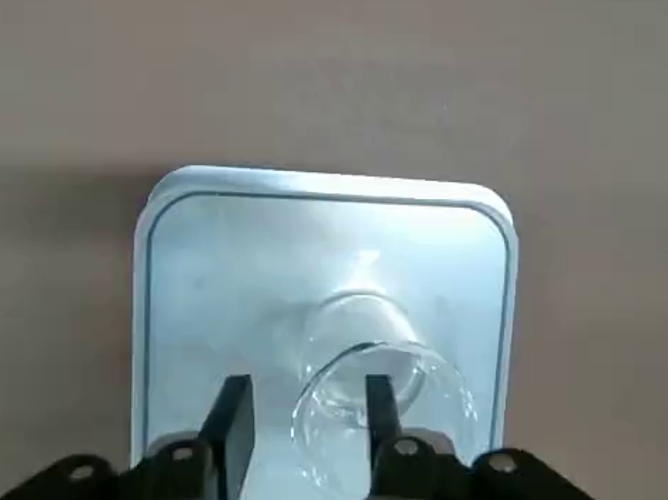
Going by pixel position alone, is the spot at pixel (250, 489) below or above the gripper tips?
Below

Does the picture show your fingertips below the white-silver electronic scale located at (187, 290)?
Yes

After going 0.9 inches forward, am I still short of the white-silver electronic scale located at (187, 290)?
Yes

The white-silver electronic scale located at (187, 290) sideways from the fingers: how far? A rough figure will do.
Left 2 inches

